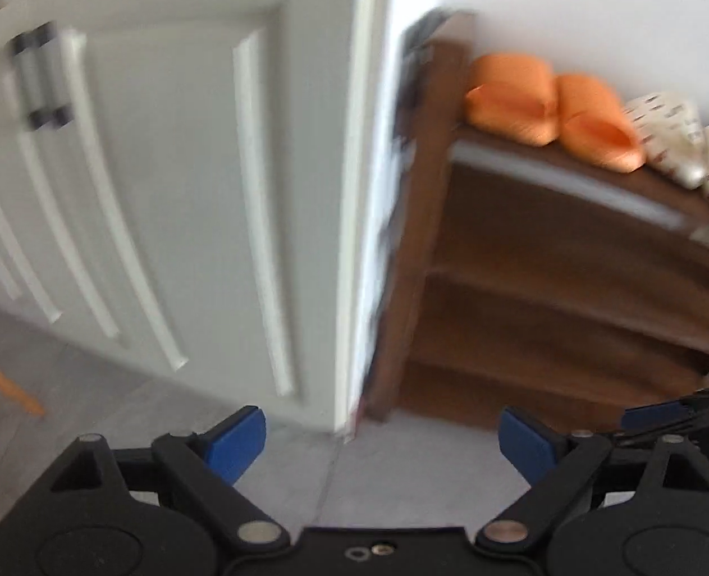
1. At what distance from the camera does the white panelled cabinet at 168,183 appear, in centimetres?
46.4 centimetres
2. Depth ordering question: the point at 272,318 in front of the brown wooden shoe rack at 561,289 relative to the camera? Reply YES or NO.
NO
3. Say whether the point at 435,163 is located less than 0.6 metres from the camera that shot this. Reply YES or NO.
YES
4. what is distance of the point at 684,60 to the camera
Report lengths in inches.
17.9 inches
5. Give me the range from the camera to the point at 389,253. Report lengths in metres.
0.580 metres
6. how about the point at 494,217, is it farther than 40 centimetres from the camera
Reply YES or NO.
YES
